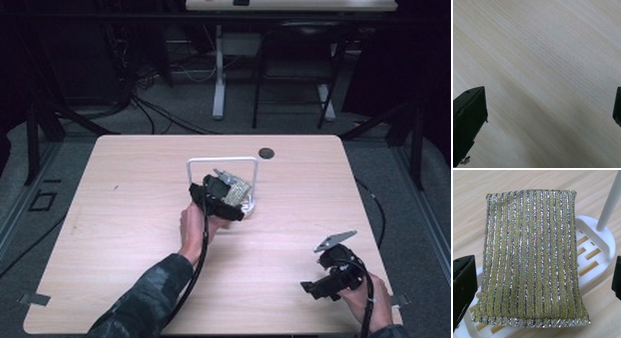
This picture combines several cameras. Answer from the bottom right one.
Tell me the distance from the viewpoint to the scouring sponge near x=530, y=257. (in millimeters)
132

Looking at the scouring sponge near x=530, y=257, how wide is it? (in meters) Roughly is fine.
0.08

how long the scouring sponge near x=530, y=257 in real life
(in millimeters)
124

